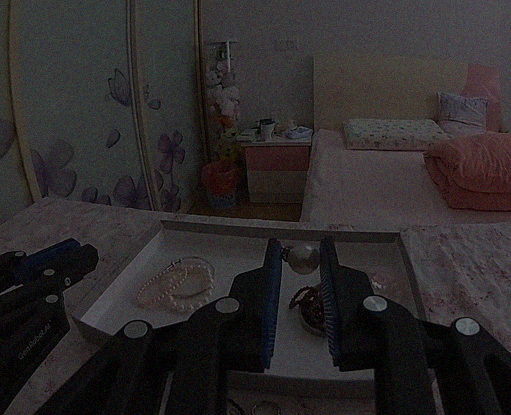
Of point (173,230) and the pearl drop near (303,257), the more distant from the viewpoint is point (173,230).
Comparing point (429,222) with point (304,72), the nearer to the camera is point (429,222).
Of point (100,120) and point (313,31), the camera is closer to point (100,120).
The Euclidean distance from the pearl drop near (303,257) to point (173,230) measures 33.1 cm.
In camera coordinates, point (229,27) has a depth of 201.4 cm.
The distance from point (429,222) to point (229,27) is 196.8 cm.
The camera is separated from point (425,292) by 28.6 cm.
